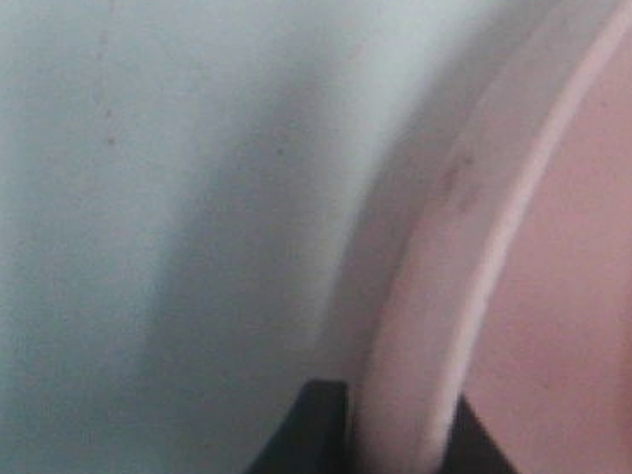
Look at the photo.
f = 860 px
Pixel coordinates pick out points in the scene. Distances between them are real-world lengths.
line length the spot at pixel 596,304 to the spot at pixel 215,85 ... 2.9 inches
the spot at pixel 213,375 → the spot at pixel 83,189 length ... 1.3 inches
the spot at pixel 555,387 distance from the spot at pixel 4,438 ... 3.2 inches
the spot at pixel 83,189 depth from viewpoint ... 4.7 inches
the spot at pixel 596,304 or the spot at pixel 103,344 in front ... the spot at pixel 103,344
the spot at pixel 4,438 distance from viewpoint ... 4.6 inches
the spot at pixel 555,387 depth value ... 5.4 inches
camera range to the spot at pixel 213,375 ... 5.0 inches
